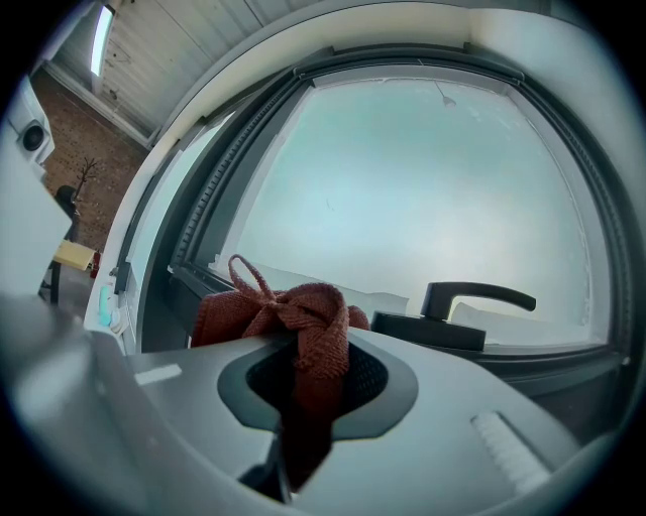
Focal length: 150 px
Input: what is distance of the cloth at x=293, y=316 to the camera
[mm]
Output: 84 mm
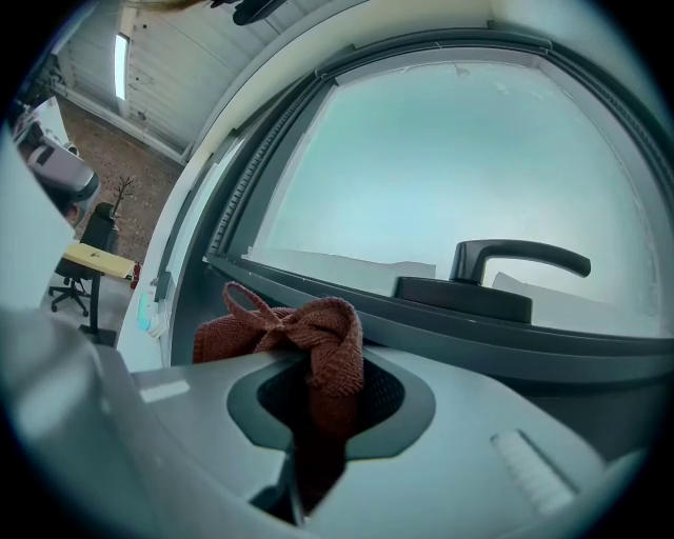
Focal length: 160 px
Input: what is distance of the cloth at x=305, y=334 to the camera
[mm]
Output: 80 mm
